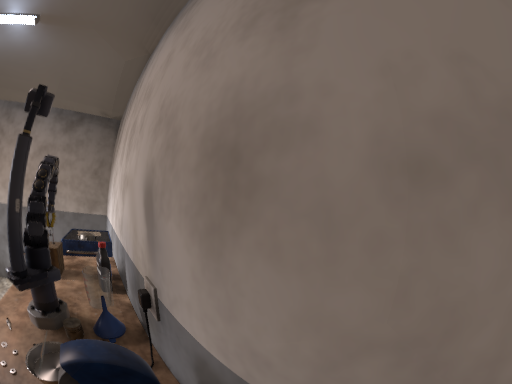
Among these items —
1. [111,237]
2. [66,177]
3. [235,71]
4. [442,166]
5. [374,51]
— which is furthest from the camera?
[66,177]

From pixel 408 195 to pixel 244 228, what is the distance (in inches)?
4.97

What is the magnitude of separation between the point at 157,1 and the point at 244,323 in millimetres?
1631

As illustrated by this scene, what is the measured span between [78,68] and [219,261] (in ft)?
7.922

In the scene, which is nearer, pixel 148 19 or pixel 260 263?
pixel 260 263

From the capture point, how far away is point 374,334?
7.7 centimetres

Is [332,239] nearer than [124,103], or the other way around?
[332,239]

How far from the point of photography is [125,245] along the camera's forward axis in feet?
2.119

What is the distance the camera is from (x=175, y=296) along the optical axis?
25.9 cm

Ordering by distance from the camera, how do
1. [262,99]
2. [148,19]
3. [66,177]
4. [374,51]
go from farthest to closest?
[66,177], [148,19], [262,99], [374,51]

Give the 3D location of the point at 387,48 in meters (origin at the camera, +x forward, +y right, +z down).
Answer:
(0.084, 0.090, -0.098)

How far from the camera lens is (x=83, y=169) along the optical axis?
201.6 cm

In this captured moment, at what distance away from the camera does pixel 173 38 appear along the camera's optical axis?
23.93 inches

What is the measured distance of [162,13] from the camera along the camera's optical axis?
828 mm

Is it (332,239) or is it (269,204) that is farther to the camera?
(269,204)

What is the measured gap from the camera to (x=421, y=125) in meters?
0.075

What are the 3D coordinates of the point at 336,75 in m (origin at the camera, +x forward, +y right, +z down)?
(0.114, 0.058, -0.084)

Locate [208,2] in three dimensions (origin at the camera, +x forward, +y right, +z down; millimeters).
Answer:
(392, -152, -606)

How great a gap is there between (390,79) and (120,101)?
2828mm

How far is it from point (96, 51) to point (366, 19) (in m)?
2.099

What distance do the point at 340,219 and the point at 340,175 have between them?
2.7cm

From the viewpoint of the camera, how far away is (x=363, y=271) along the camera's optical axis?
0.092 m

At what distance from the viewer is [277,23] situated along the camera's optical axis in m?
0.162
